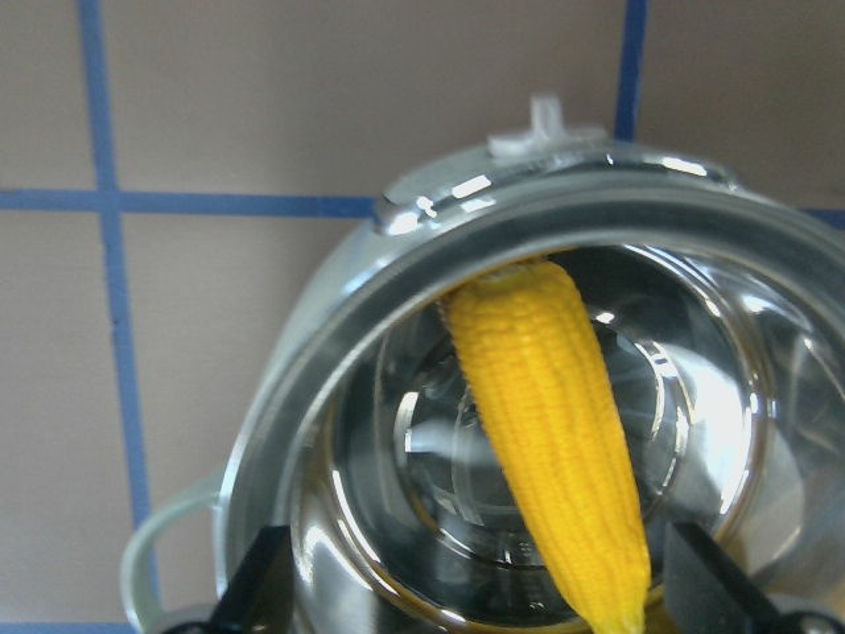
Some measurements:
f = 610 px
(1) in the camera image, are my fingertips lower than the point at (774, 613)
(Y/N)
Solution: N
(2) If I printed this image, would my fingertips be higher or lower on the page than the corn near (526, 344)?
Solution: lower
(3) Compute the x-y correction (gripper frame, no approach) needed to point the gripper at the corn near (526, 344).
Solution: 0.021 m right, 0.044 m up
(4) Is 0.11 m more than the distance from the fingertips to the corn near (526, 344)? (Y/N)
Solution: Y
